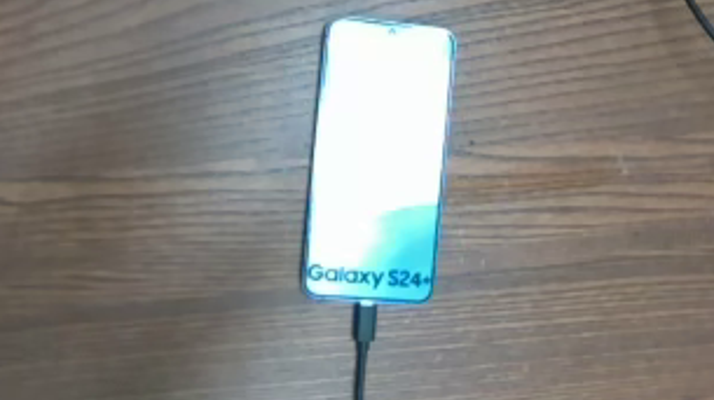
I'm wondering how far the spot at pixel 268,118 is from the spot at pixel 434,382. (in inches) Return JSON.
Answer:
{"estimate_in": 7.1}
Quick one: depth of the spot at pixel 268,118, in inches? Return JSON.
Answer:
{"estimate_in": 16.8}
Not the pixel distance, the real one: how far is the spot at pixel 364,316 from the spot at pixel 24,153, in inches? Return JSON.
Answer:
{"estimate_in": 8.1}
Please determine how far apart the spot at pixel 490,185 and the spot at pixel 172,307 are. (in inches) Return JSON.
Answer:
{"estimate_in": 7.7}
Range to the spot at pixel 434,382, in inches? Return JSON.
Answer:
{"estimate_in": 17.7}
